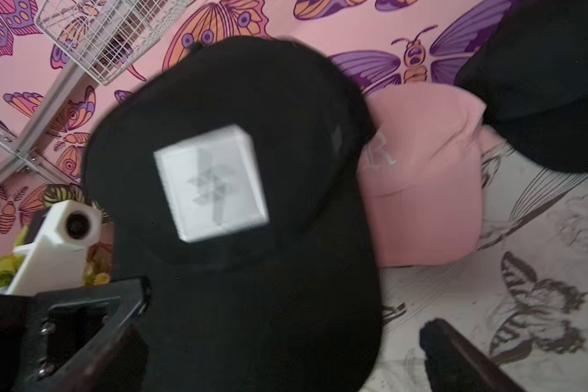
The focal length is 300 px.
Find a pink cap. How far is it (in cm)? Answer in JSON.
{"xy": [425, 184], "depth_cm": 31.2}
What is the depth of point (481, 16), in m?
0.401
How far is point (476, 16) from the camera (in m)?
0.403
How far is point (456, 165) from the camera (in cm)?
31.5
